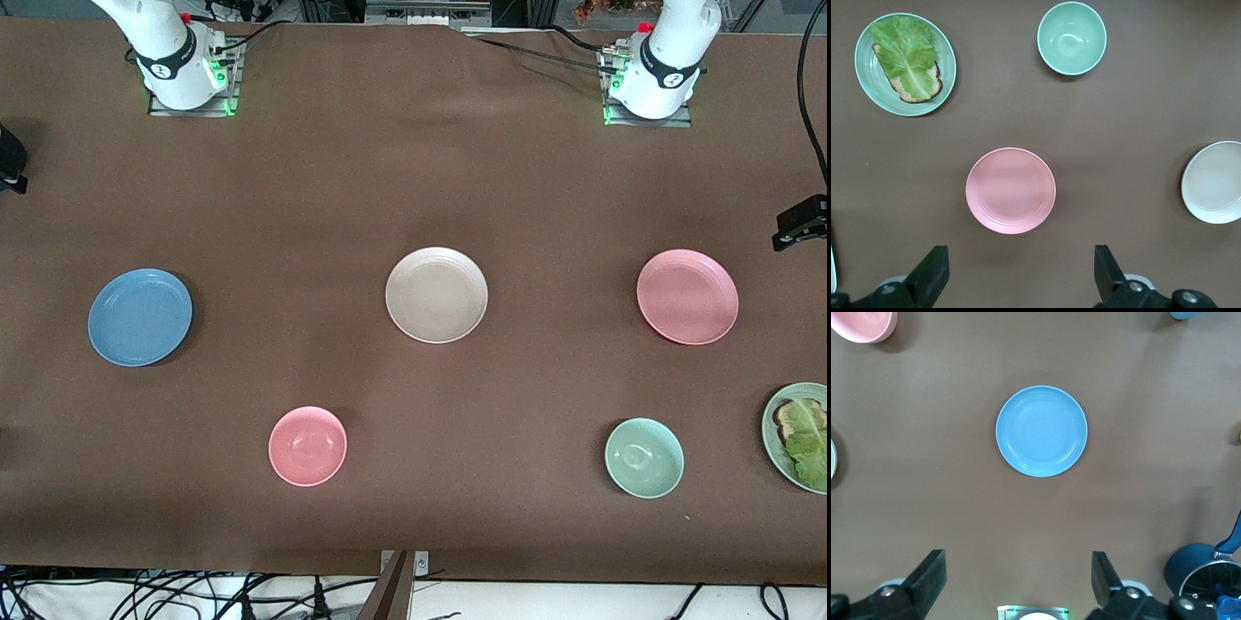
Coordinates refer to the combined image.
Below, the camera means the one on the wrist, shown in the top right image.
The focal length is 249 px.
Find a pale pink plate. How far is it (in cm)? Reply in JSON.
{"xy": [1010, 190], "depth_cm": 57.3}
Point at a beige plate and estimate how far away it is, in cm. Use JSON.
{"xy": [1213, 182], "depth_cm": 58.5}
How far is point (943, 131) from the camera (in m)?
0.548
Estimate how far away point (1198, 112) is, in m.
0.562
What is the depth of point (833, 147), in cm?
54.4
